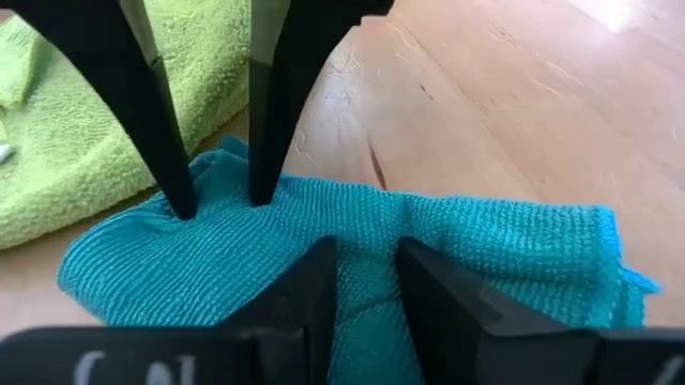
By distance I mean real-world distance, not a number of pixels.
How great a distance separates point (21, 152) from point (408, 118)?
17.5cm

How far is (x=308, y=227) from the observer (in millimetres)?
121

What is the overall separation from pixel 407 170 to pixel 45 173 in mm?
152

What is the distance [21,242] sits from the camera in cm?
13.4

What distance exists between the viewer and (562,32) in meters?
0.173

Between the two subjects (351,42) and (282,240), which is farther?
(351,42)

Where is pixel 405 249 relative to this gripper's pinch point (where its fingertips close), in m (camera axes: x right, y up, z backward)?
(0.007, 0.003, 0.012)

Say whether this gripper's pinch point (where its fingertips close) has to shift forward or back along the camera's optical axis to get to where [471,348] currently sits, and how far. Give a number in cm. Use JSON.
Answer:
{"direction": "back", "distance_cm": 4.7}

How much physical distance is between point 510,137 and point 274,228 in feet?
0.325

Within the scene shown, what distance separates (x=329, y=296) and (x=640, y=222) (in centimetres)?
11.0

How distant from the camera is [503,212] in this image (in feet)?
0.381

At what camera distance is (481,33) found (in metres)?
0.178

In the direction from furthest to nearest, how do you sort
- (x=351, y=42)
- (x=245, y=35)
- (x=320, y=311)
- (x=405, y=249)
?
(x=351, y=42) > (x=245, y=35) > (x=405, y=249) > (x=320, y=311)

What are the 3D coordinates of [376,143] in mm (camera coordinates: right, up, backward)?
(14, 21, -145)

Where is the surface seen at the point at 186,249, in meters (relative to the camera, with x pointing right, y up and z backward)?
(-0.052, -0.019, -0.117)

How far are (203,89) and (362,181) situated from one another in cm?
7.6

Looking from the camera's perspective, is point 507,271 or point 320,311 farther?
point 507,271

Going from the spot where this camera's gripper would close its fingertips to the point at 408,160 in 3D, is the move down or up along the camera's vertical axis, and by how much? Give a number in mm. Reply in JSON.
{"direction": "up", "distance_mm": 32}

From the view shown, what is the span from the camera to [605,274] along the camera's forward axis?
9.8 cm

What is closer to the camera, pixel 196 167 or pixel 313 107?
pixel 196 167

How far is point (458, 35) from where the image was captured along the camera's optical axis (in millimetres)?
179

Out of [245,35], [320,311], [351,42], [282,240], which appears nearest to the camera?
[320,311]

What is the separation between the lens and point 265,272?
4.39 inches

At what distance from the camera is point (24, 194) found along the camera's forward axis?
13.6cm

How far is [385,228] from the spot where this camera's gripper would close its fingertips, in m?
0.012

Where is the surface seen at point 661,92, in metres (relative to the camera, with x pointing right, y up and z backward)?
(0.134, 0.043, -0.145)
